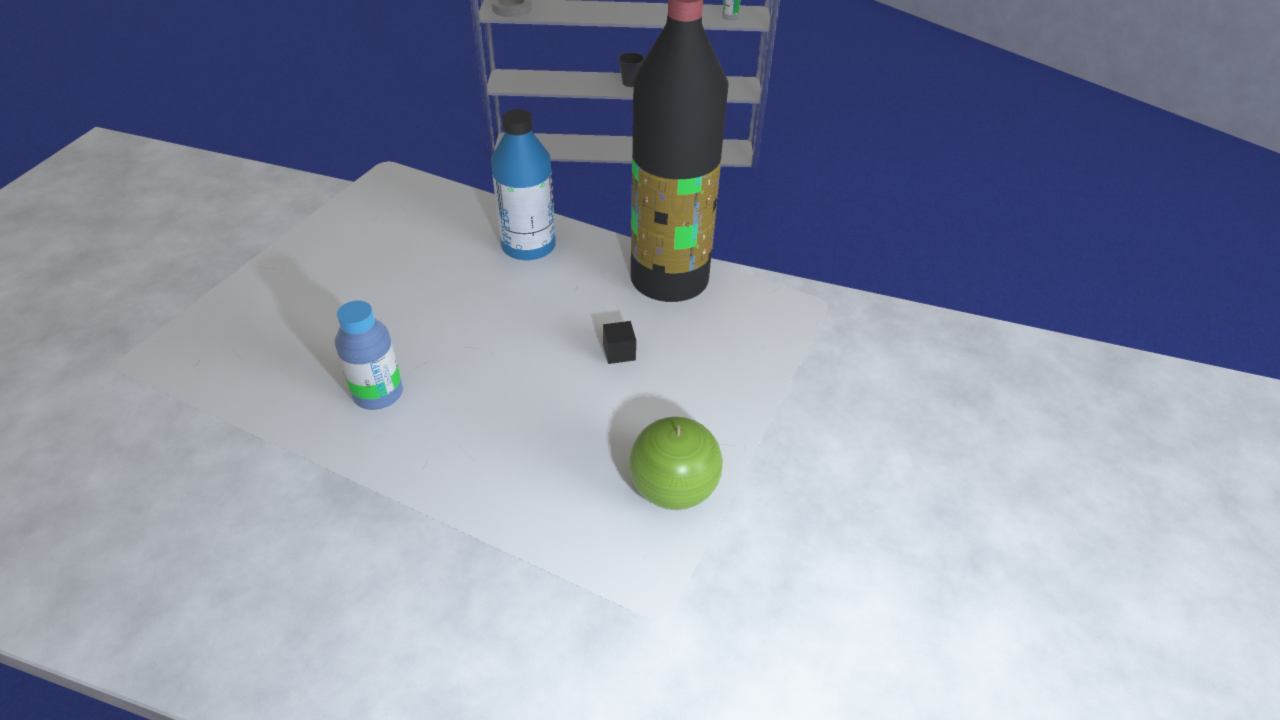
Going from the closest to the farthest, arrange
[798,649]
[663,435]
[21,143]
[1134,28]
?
[798,649]
[663,435]
[21,143]
[1134,28]

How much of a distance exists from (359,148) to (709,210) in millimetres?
2212

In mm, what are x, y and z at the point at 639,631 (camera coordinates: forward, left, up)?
(652, 0, -208)

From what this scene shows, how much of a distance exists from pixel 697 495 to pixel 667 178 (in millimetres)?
308

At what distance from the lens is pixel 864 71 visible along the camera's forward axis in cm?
321.5

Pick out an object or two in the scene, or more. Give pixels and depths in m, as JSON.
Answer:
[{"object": "bottle", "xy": [676, 158], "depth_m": 0.796}]

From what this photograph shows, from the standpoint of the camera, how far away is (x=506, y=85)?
102.62 inches

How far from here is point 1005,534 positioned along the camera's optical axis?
0.72 meters

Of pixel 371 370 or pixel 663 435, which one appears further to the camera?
pixel 371 370

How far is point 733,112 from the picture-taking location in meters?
2.98

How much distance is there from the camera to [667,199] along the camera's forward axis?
0.83 m

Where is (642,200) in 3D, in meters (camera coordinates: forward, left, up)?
(0.847, -0.002, 0.158)

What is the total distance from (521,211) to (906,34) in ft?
9.95

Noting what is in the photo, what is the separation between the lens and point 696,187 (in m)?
0.82

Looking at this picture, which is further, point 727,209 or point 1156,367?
point 727,209

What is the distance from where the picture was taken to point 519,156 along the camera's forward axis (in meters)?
0.88

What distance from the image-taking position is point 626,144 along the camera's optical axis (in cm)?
280.0

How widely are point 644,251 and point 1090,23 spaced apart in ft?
9.71
